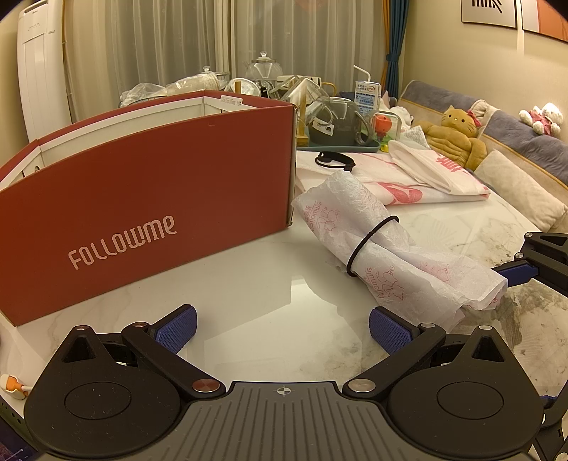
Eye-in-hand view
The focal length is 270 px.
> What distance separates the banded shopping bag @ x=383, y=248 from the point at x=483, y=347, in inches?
3.4 inches.
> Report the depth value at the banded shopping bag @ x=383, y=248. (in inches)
6.0 inches.
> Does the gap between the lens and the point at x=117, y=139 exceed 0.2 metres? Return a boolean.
False
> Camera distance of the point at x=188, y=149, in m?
0.147 metres.
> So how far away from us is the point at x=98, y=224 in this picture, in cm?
13.8 centimetres.
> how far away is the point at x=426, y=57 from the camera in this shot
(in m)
1.461 metres.
